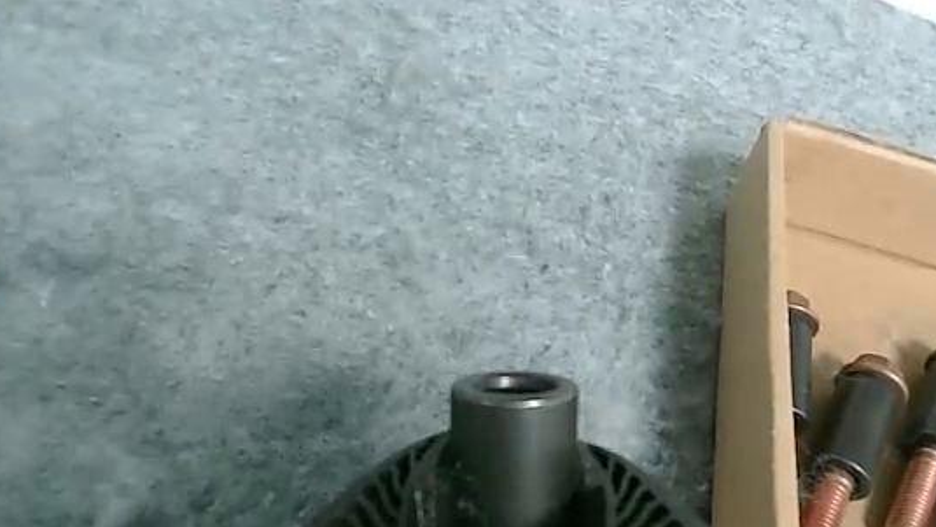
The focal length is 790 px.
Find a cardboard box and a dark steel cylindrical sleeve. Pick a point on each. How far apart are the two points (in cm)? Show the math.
Cardboard box: at (912, 252), depth ≈ 27.8 cm
Dark steel cylindrical sleeve: at (511, 463), depth ≈ 11.2 cm
Offset across the image ≈ 13.7 cm
Depth offset = 27.8 - 11.2 = 16.6 cm
Total distance = √(offset across the image² + depth offset²) = √(13.7² + 16.6²) = 21.5 cm
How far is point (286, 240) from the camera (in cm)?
22.2
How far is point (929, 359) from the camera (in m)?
0.245
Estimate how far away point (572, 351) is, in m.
0.224
